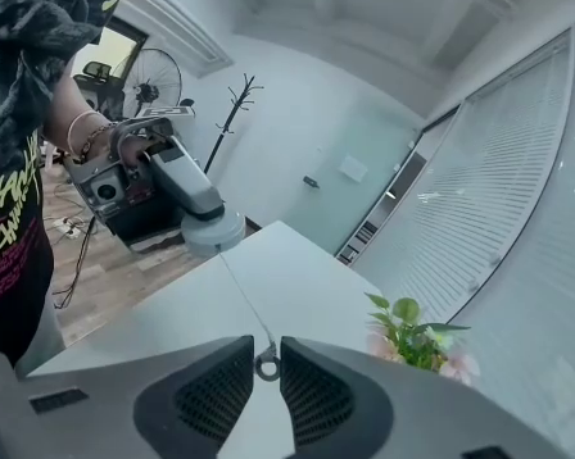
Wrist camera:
Input: camera-to-point <120, 99> minus camera-to-case at <212, 232>? Roughly is fine.
Output: Roughly 1.4 m.
Input: camera-to-point <199, 101> minus camera-to-point <435, 132>? Roughly is fine.
Output: Roughly 0.8 m.
Input: camera-to-point <366, 196> minus camera-to-point <205, 360>? Roughly is fine.
Output: Roughly 2.2 m.
